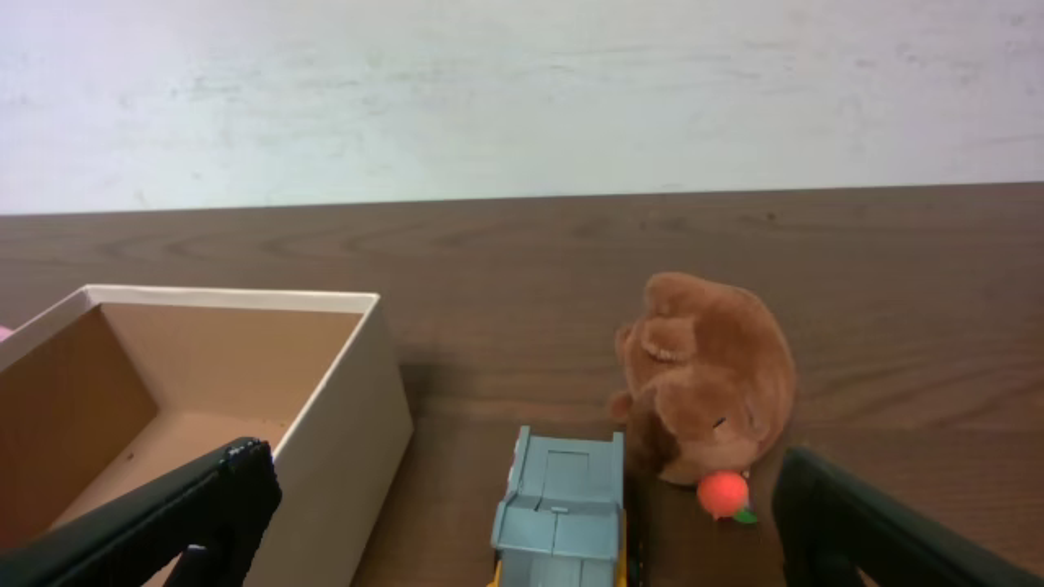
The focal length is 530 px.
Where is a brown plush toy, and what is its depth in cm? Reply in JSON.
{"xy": [705, 405], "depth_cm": 24.5}
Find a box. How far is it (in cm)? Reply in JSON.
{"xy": [154, 372], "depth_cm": 33.1}
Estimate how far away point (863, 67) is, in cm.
51.1
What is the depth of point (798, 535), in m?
0.088
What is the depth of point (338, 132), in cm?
57.5
